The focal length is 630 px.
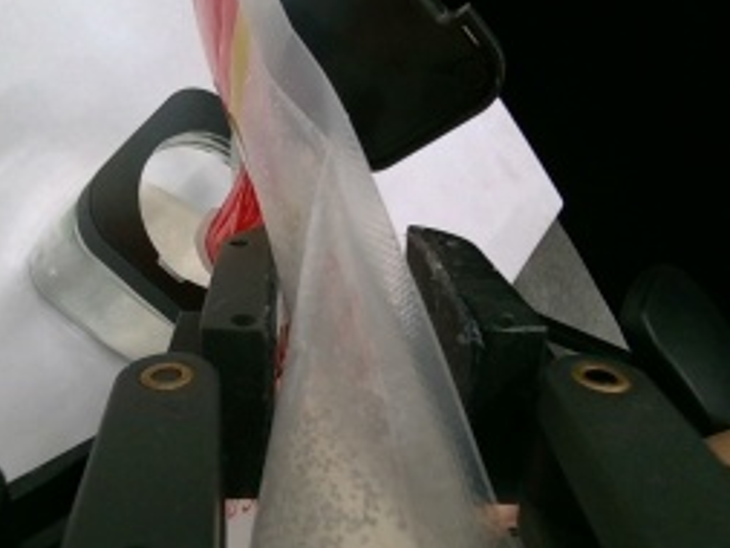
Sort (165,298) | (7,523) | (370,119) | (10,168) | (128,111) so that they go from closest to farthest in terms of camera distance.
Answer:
(7,523)
(165,298)
(370,119)
(10,168)
(128,111)

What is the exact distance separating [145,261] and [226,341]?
11.9 cm

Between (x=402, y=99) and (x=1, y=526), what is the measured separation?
18.2cm

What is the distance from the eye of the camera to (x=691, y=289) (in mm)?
471

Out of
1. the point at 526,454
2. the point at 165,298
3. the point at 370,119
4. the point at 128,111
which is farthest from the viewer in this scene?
the point at 128,111

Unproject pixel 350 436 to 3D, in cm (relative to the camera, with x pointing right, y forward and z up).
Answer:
(-0.2, 7.4, -1.9)

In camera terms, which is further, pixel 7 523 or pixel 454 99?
pixel 454 99

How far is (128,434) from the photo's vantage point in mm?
62

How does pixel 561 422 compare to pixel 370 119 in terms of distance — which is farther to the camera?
pixel 370 119

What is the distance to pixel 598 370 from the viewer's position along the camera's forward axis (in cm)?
8.0

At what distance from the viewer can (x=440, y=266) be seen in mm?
99

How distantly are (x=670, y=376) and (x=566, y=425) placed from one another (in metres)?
0.408

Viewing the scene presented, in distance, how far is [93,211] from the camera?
181 millimetres

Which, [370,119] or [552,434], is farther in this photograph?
[370,119]

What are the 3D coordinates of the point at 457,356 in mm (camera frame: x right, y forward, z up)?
(12, 88, -11)

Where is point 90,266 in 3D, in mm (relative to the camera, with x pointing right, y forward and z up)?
(-92, 199, 2)

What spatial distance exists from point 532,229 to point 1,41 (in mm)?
365

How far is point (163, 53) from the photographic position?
0.995 ft

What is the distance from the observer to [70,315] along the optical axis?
0.236 m

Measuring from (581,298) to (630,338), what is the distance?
4.211 feet

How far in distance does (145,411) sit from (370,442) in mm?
26

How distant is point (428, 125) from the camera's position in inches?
8.45

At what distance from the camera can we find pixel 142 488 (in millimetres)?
55
